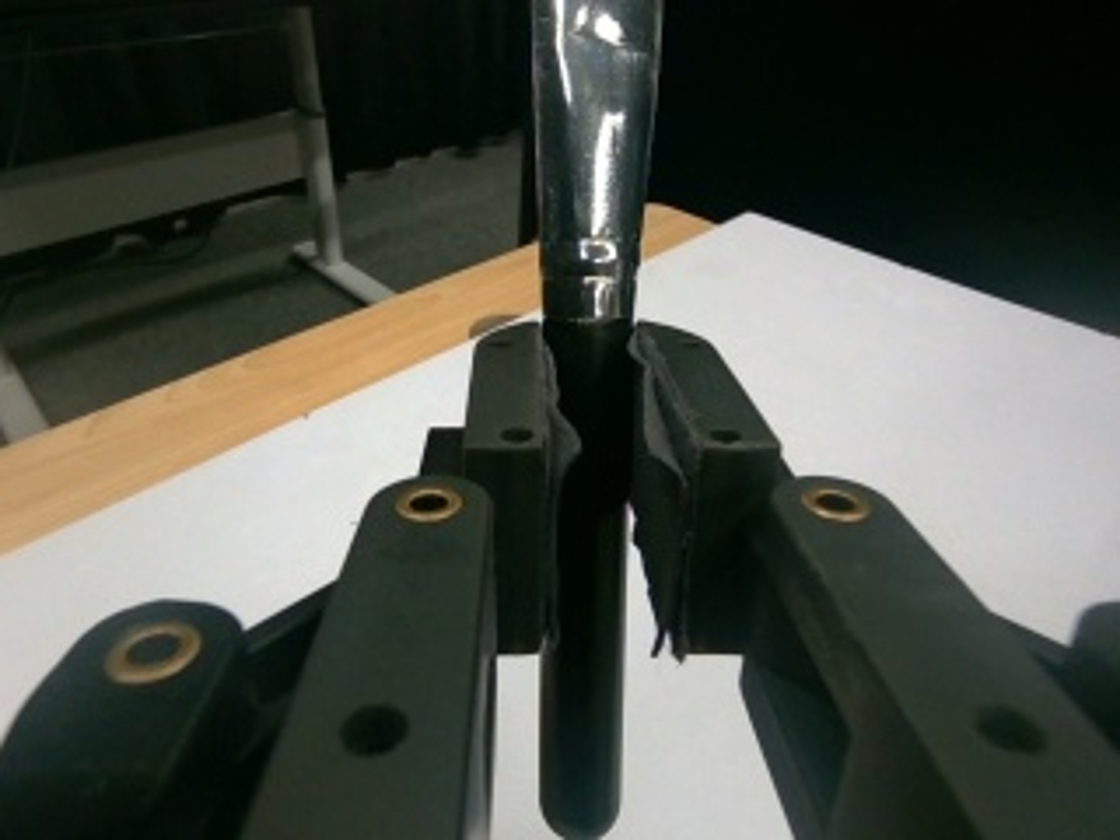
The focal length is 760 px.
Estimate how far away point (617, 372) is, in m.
0.10
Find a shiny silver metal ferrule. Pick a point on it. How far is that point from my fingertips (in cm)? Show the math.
Where the fingertips would meet: at (603, 433), depth ≈ 11.2 cm
Shiny silver metal ferrule: at (579, 274), depth ≈ 9.1 cm
Ahead = object depth - fingertip depth = 9.1 - 11.2 = -2.1 cm
Right of the fingertips ≈ -0.5 cm
Down from the fingertips ≈ -1.9 cm
Straight-line distance = √(ahead² + right² + down²) = √((-2.1)² + (-0.5)² + (-1.9)²) = 2.9 cm
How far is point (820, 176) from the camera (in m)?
0.89
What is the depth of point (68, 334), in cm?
160.0
